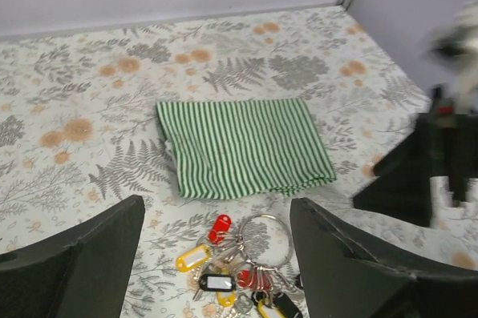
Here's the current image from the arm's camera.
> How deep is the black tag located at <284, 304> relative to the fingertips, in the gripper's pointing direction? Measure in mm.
about 37 millimetres
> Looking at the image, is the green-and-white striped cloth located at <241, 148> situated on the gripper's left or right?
right
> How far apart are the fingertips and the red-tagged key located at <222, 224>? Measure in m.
about 0.308 metres
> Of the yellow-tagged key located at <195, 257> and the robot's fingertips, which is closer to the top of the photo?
the robot's fingertips
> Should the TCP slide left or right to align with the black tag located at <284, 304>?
right
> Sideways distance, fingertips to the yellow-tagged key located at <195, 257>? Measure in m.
left 0.034 metres
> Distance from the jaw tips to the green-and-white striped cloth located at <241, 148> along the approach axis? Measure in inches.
about 10.7 inches
